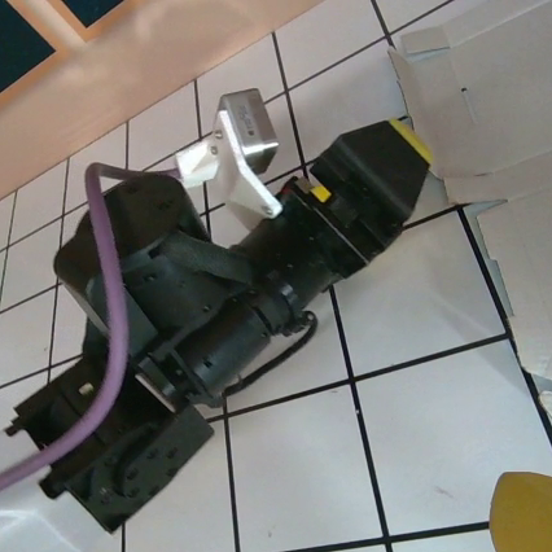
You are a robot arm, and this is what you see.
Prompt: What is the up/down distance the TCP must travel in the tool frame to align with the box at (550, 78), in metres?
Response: Up 0.063 m

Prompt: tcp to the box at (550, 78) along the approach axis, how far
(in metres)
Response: 0.323 m

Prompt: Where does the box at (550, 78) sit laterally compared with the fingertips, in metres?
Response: Right 0.224 m

